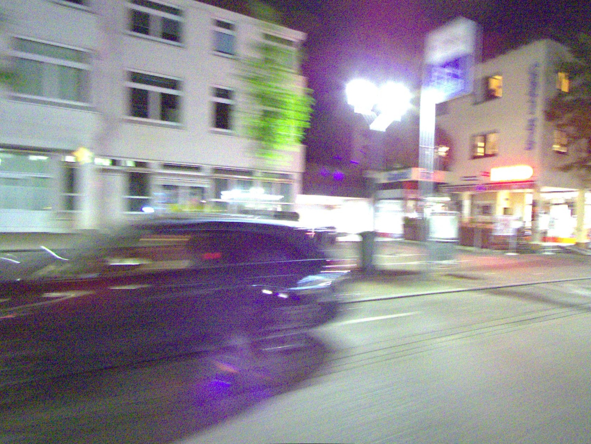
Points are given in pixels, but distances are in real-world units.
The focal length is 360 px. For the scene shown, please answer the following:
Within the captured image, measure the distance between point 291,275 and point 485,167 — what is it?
19.3 m

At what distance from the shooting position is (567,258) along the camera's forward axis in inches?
550

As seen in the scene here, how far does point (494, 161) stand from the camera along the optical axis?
760 inches

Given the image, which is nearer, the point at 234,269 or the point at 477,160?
the point at 234,269

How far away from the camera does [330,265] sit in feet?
14.5

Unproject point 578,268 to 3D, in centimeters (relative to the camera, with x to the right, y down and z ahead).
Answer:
(926, 146, 1147)

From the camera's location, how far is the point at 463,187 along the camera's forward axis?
20.9 metres

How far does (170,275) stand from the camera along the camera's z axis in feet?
11.4

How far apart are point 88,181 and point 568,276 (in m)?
17.4

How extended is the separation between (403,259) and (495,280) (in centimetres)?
334

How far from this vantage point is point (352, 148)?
3135 centimetres

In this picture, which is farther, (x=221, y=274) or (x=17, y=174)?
(x=17, y=174)

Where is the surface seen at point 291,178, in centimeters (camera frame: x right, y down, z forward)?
(-23, -242, 2105)

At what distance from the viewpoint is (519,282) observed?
342 inches

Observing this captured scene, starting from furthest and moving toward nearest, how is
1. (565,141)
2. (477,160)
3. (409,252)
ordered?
1. (477,160)
2. (565,141)
3. (409,252)

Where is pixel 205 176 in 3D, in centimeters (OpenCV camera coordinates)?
(-453, -220, 1862)

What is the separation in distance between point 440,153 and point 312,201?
35.3ft

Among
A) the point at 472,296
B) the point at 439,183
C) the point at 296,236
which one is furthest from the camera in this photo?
the point at 439,183

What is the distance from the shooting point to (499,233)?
1762cm

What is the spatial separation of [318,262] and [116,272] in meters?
2.16

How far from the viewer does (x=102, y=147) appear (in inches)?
658

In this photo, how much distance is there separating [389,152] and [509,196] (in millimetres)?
8279
